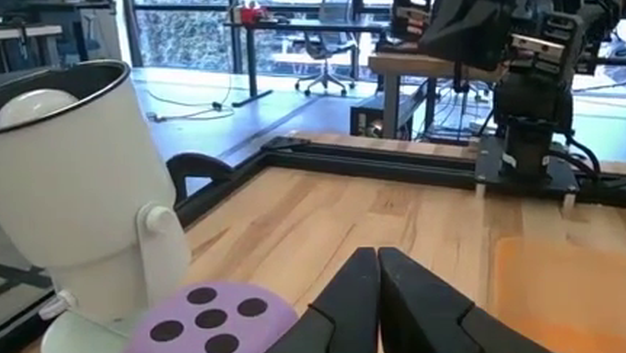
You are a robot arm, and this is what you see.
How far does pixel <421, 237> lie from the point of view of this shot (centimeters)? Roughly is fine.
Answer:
Estimated at 50 cm.
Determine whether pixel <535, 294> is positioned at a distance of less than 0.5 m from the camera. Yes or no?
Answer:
yes
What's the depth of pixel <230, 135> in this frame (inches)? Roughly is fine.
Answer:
139 in from the camera.
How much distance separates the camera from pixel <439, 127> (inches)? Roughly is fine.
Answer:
Pixel <439, 127> sits about 114 in away.
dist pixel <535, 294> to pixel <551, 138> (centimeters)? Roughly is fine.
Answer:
I'd say 27 cm.
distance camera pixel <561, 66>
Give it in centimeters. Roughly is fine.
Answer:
That's 39 cm.
